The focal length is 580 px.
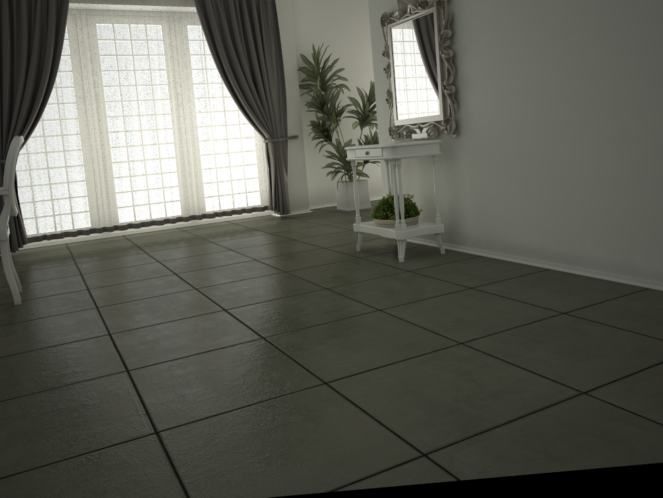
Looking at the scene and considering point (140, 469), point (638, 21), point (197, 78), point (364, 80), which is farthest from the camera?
point (364, 80)

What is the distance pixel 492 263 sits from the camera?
12.2 feet

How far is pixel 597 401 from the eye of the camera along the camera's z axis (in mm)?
1814

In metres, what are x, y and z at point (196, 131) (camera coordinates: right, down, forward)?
(-1.54, -1.35, 6.57)

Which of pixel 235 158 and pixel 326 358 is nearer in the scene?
pixel 326 358

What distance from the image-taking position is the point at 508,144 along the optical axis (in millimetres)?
3607

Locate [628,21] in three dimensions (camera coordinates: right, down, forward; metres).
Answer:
(1.45, -1.11, 2.76)

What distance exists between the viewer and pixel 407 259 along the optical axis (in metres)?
4.06

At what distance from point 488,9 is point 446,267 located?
1646mm

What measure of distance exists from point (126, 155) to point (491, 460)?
18.3 ft

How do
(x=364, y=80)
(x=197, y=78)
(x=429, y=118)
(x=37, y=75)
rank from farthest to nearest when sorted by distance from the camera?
(x=364, y=80)
(x=197, y=78)
(x=37, y=75)
(x=429, y=118)

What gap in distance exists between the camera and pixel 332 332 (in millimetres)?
2656

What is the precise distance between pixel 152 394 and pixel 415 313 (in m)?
1.26

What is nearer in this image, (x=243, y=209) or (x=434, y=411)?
(x=434, y=411)

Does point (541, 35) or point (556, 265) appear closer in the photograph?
point (541, 35)

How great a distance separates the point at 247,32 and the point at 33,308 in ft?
13.5

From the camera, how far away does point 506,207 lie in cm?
372

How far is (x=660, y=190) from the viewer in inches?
110

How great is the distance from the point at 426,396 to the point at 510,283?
57.5 inches

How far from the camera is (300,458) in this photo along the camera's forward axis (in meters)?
1.64

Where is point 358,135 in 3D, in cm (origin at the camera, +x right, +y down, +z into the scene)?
(37, -156, 789)

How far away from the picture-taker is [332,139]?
25.3 feet

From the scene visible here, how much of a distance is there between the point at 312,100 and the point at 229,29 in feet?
4.18
